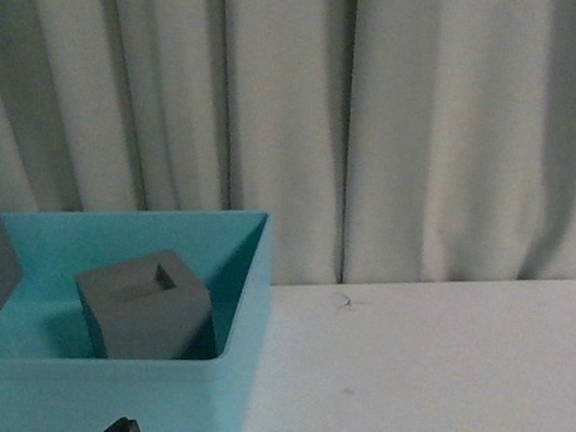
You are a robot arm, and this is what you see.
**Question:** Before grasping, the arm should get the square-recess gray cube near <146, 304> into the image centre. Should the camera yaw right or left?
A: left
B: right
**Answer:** A

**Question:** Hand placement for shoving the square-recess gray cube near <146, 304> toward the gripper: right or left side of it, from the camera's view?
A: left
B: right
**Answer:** A

